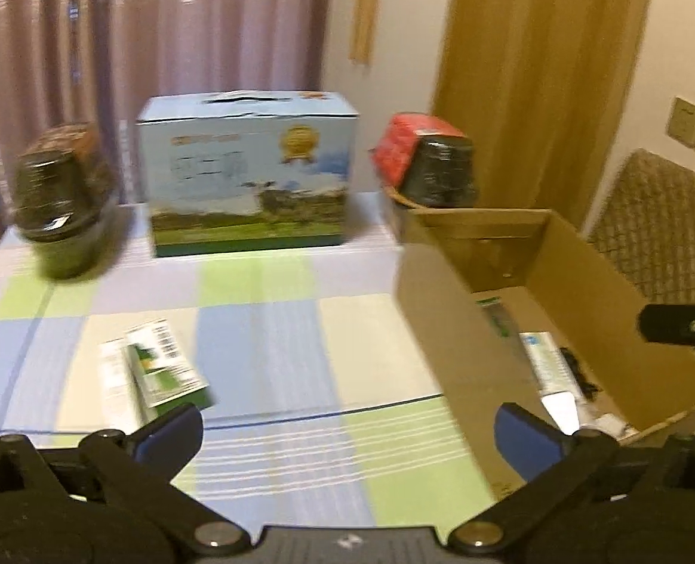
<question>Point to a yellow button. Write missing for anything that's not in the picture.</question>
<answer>missing</answer>
<question>i need the depth for the checked tablecloth at pixel 263,337
Spell it out. Write missing for anything that's not in the picture.</question>
<answer>fifty centimetres</answer>
<question>Give the pixel coordinates of any small boxes. Write missing for anything that's not in the picture.</question>
<answer>152,366</answer>
<question>Tell which is farther away: the spot at 151,391 or the spot at 152,232.</question>
<answer>the spot at 152,232</answer>
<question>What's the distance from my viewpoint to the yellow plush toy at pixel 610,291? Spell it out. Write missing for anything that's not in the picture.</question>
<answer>missing</answer>
